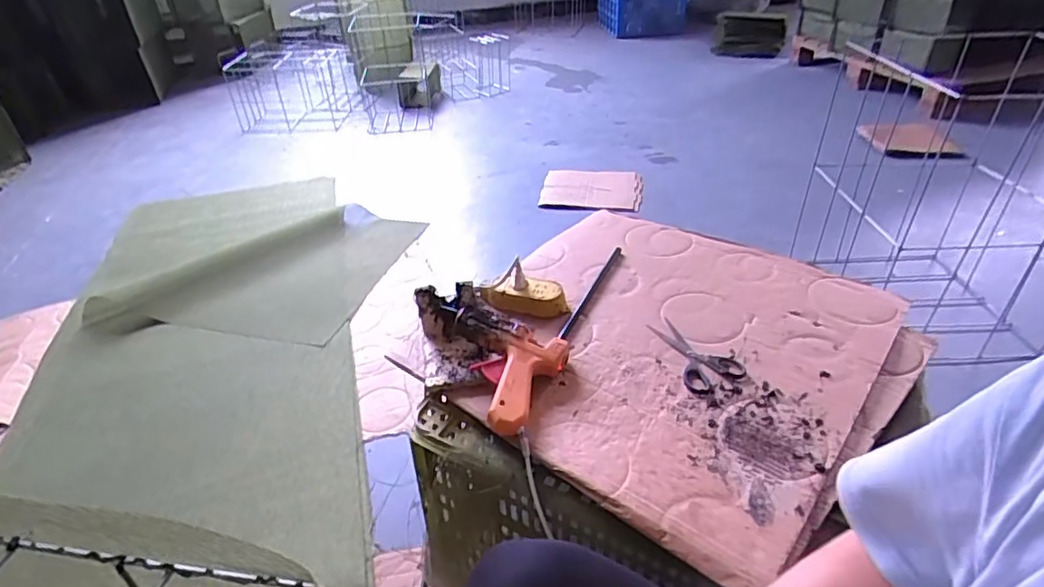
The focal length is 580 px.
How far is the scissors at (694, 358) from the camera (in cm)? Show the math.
Edge pixels: (646, 326), (740, 380)
Physical size across the line of sight ~ 14.7 cm
Apparent size = sqrt((740 - 646)**2 + (380 - 326)**2) = 108 px
Distance = focal length * physical size / apparent size = 580 * 14.7 / 108 = 78.9 cm
